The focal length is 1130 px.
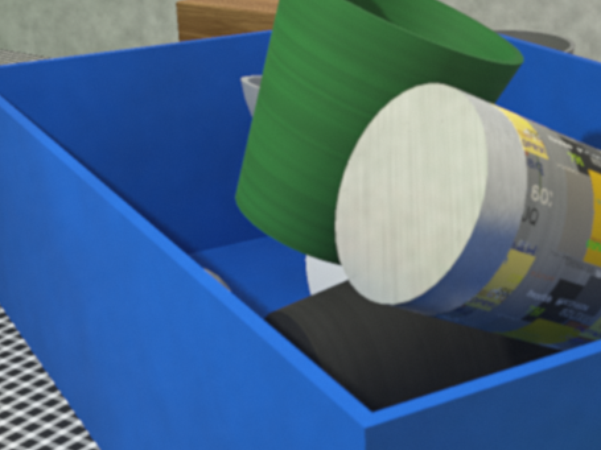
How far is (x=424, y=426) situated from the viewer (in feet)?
0.792

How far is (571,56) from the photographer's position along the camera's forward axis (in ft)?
1.776

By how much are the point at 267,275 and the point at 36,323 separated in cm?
13.4

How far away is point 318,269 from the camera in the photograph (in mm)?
500

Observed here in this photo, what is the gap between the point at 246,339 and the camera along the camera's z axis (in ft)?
0.933

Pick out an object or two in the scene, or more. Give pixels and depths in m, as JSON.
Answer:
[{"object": "cup", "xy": [346, 86], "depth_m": 0.366}, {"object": "bottle", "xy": [521, 227], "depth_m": 0.298}]

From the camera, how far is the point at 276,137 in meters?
0.389

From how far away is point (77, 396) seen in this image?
0.471 meters

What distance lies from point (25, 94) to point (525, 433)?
0.376m

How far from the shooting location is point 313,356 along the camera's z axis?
1.230ft

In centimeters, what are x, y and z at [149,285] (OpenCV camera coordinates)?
(-4.6, 1.9, 34.8)

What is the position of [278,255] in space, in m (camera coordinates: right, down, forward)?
(-0.012, 0.017, 0.626)

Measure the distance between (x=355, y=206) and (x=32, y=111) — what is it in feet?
0.923

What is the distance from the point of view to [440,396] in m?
0.244

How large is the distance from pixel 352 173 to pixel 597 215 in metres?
0.074
